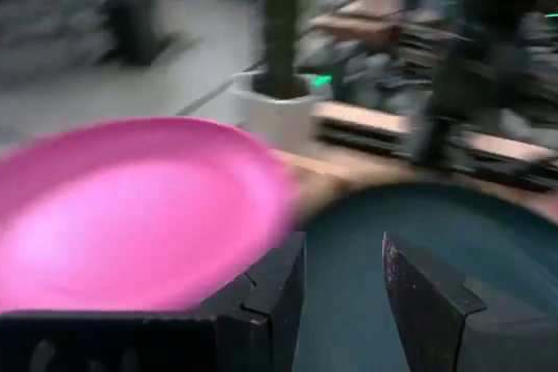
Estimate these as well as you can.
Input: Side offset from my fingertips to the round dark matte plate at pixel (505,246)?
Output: Right 107 mm.
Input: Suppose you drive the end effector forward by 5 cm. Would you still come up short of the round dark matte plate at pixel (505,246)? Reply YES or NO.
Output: YES.
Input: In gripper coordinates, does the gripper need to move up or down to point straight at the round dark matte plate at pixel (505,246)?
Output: Down.
